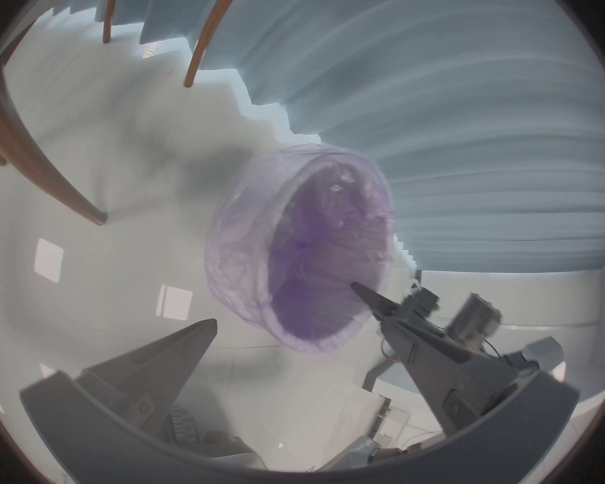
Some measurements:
Which is at less depth: the point at (279, 380) or the point at (203, 106)? Tell me briefly.
The point at (203, 106).

Is the point at (371, 334) less than 0.6m away from where the picture was taken?
No.

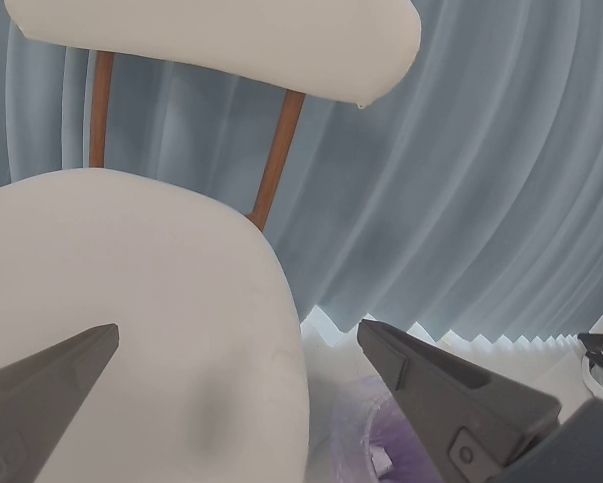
Which is at less depth: the point at (304, 256) or the point at (371, 89)? Tell me briefly.
The point at (371, 89).

Is the point at (270, 333) less than 0.45m away from where the picture was taken?
Yes.

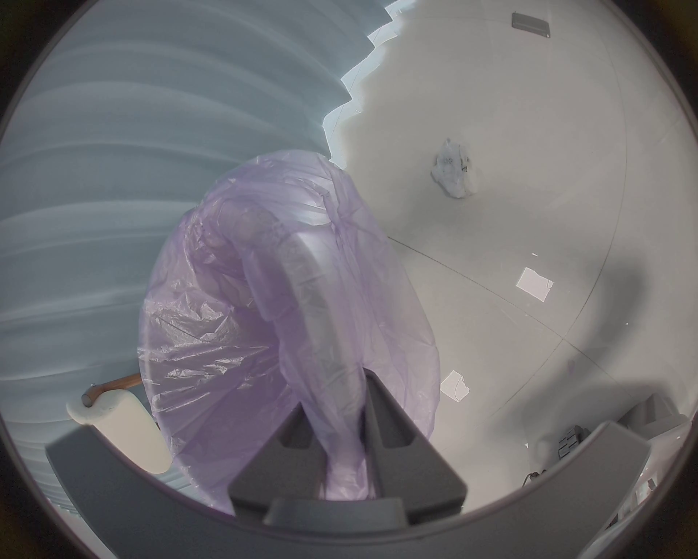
Which is at less depth: the point at (486, 157) or the point at (369, 119)? Tell me briefly.
The point at (486, 157).

Is the point at (451, 220) less than 0.2m away from where the picture was taken?
No.

